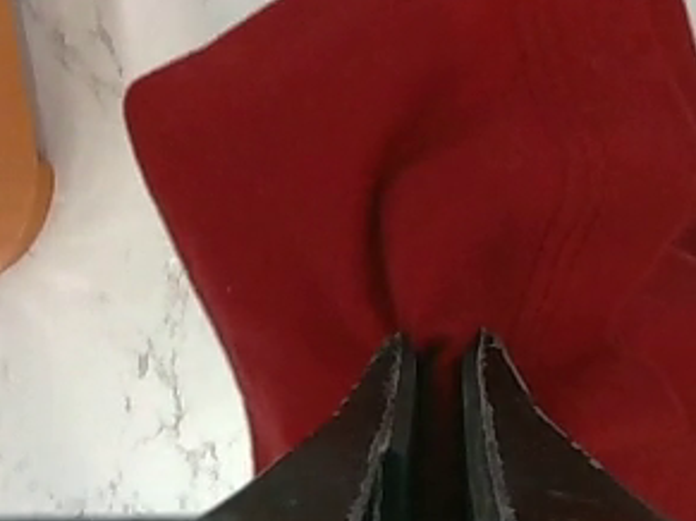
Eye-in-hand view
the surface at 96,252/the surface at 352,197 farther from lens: The surface at 96,252
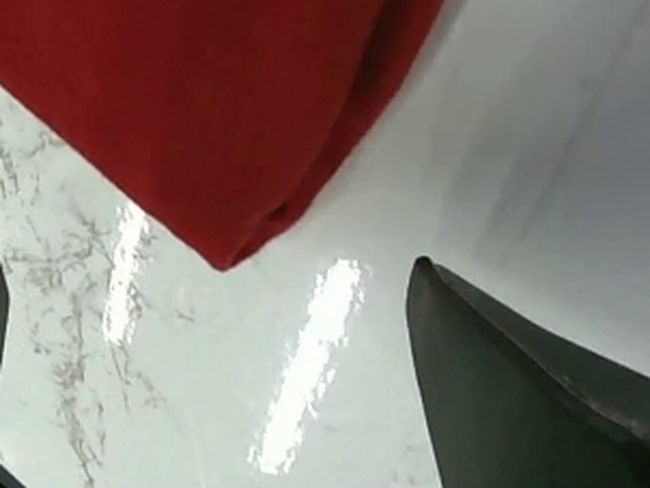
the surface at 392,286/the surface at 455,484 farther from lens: The surface at 392,286
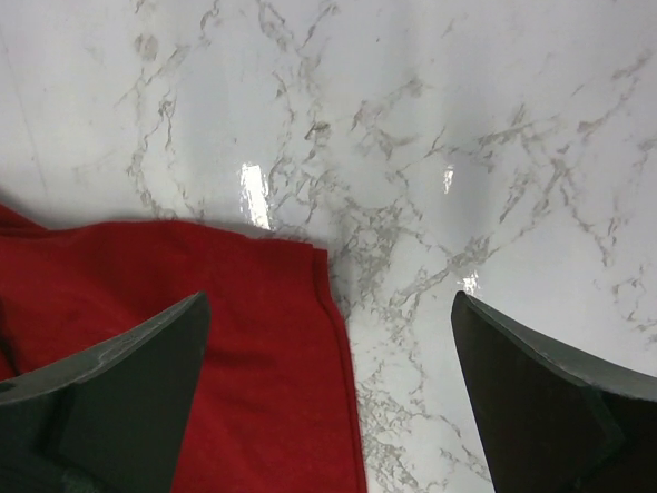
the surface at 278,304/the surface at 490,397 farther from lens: The surface at 278,304
